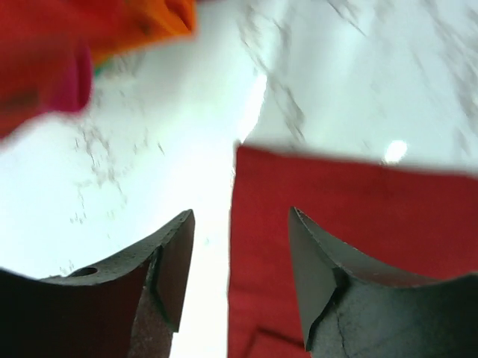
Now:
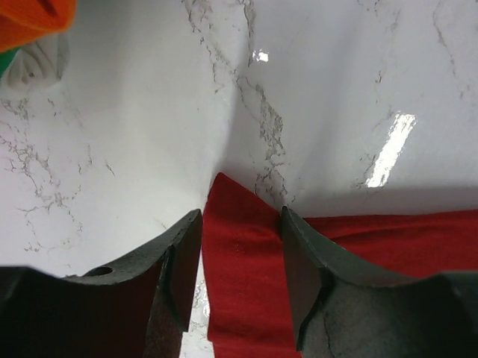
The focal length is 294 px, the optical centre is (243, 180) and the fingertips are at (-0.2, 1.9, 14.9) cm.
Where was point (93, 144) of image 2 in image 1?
[151, 128]
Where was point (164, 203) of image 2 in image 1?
[201, 177]
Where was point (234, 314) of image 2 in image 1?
[252, 276]
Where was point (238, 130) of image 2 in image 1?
[269, 119]
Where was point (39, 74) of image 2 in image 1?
[124, 71]
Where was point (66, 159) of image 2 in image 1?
[125, 140]
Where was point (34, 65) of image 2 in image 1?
[122, 65]
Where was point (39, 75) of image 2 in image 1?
[124, 72]
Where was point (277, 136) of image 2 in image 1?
[298, 125]
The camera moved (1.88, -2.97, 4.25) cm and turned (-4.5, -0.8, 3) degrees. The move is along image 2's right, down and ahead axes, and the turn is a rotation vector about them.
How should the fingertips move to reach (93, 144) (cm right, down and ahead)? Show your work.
Same point in image 1: (151, 128)
Lens distortion: small
Corrected for the turn = (151, 128) rotated by (4.5, 0.8, -3) degrees = (151, 109)
Parallax in x = 151 - 93 = 58 px
Pixels from centre = 151 - 243 = -92 px
Depth = (focal length * move right - pixels from centre * move ahead) / parallax = (294 * 1.88 - (-92) * 4.25) / 58 = (552.72 - (-391)) / 58 = 943.72 / 58 = 16.3 cm
Right of the camera = (x - centre x) * depth / focal length = (93 - 243) * 16.3 / 294 = -8.3 cm
Down from the camera = (y - centre y) * depth / focal length = (144 - 180) * 16.3 / 294 = -2.0 cm
Offset = (right, down, depth) - fingertips = (-8.3, -2.0, 16.3) - (-0.2, 1.9, 14.9) = (-8.1, -3.9, 1.4) cm
Between the fingers? no
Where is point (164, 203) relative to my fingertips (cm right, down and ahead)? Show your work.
Same point in image 1: (201, 177)
Lens distortion: small
Corrected for the turn = (201, 177) rotated by (4.5, 0.8, -3) degrees = (204, 156)
Parallax in y = 156 - 203 = -47 px
Pixels from centre = 156 - 180 = -24 px
Depth = (focal length * move down - pixels from centre * move ahead) / parallax = (294 * (-2.97) - (-24) * 4.25) / (-47) = (-873.18 - (-102)) / (-47) = -771.18 / (-47) = 16.4 cm
Right of the camera = (x - centre x) * depth / focal length = (164 - 243) * 16.4 / 294 = -4.4 cm
Down from the camera = (y - centre y) * depth / focal length = (203 - 180) * 16.4 / 294 = 1.3 cm
Offset = (right, down, depth) - fingertips = (-4.4, 1.3, 16.4) - (-0.2, 1.9, 14.9) = (-4.2, -0.6, 1.5) cm
Between the fingers? maybe
